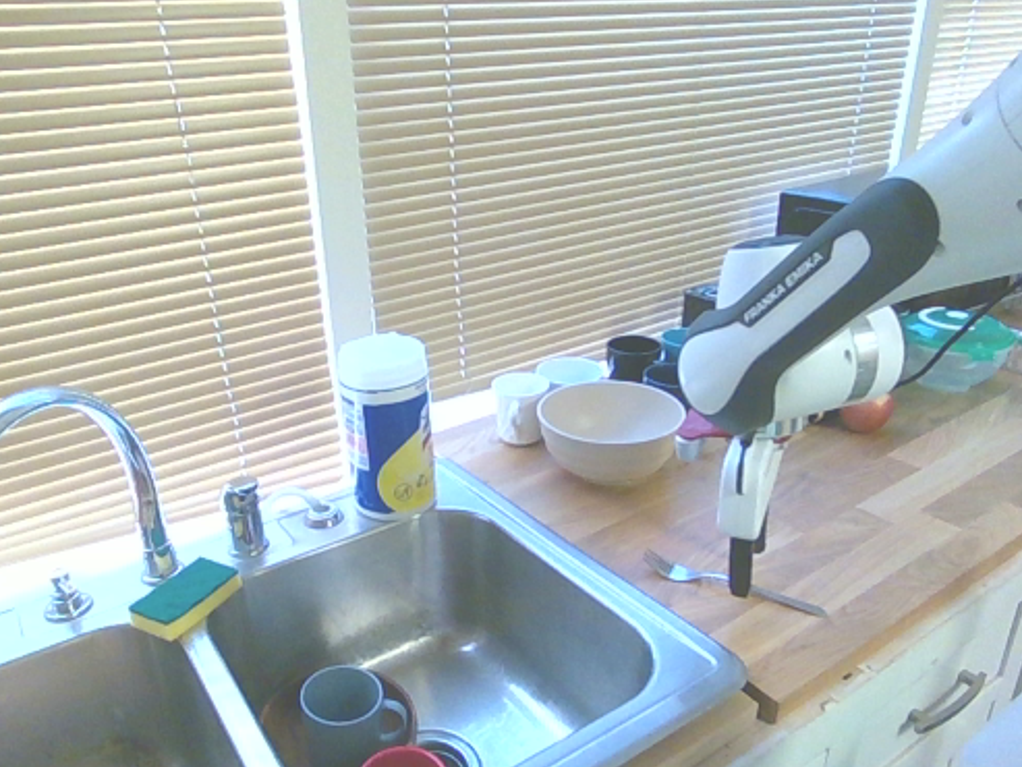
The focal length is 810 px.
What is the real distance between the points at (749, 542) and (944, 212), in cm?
39.5
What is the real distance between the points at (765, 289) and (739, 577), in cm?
35.1
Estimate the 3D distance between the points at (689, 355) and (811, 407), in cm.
10.1
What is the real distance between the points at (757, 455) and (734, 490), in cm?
3.9
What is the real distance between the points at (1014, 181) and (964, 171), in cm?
2.6
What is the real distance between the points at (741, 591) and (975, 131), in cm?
49.6
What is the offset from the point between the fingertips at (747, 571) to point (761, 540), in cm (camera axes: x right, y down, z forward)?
2.4, -2.9, 2.2
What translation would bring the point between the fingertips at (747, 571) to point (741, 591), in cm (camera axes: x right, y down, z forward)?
-2.2, 1.2, -4.2
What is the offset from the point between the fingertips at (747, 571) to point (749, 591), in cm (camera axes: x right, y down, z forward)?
-1.6, 1.0, -4.6
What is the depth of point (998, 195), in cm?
44.4
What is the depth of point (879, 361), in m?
0.628
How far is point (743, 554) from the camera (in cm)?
78.4
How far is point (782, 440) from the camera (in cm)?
76.5
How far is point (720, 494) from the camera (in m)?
0.729
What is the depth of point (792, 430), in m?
0.748
